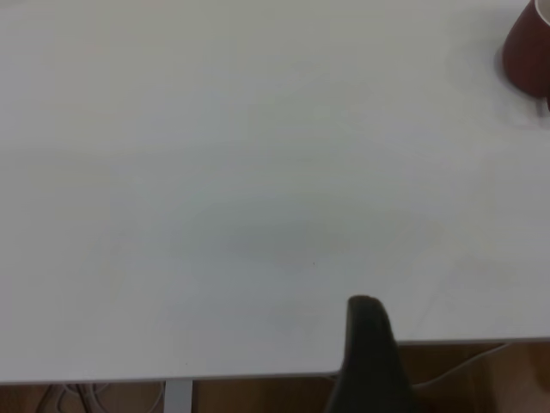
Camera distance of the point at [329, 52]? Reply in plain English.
Relative to the camera, the point at [329, 52] sits at a depth of 592 mm.
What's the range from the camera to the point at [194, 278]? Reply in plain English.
Measured from the camera, the point at [194, 278] is 476 mm away.
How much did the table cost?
Can't tell from the photo.
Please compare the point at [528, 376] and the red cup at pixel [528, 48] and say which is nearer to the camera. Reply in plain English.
Between the red cup at pixel [528, 48] and the point at [528, 376], the nearer to the camera turns out to be the red cup at pixel [528, 48].
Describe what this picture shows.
A mostly bare white tabletop seen from above, with a dark red cup partly in view at the upper right, a dark blurred gripper finger at the bottom, and cables over a brown floor below the table's edge.
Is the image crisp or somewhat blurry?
Somewhat blurry.
